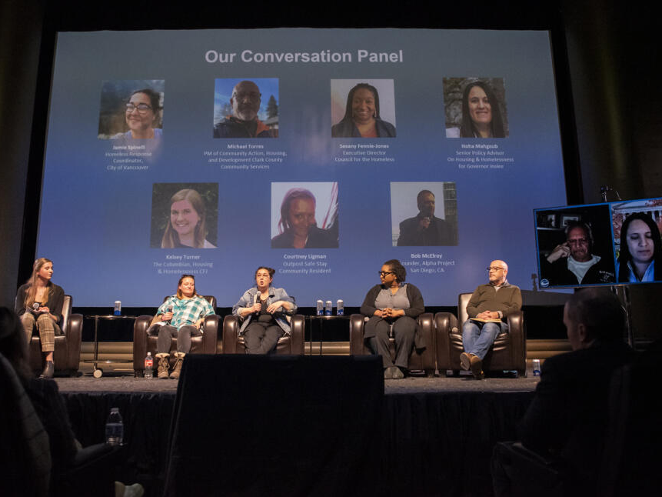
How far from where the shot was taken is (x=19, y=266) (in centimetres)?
579

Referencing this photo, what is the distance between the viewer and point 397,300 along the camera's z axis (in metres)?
5.10

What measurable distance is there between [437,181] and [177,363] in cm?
308

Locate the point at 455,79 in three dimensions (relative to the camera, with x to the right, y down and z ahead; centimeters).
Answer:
(132, -179, 594)

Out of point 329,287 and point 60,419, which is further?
point 329,287

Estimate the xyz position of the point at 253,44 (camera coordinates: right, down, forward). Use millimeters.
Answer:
(-834, -2193, 6020)

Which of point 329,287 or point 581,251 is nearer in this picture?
point 581,251

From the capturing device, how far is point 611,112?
5387 millimetres

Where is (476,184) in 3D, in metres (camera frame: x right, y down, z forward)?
(1.49, -0.66, 5.77)

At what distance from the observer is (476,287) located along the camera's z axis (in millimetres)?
5591

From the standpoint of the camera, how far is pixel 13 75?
222 inches

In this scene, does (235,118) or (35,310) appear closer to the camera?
(35,310)

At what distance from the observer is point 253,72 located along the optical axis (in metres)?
5.95

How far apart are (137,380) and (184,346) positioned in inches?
23.6

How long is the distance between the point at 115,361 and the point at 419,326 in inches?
117

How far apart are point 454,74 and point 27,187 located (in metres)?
4.67

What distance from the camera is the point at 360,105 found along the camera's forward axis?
589 cm

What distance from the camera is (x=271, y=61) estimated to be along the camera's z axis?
598 cm

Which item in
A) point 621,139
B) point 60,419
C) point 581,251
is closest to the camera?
point 60,419

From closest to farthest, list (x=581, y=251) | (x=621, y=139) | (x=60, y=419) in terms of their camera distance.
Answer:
(x=60, y=419)
(x=581, y=251)
(x=621, y=139)

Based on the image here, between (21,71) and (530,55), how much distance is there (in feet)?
17.4

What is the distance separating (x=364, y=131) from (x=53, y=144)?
10.6 feet

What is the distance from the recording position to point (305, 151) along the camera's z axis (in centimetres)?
581
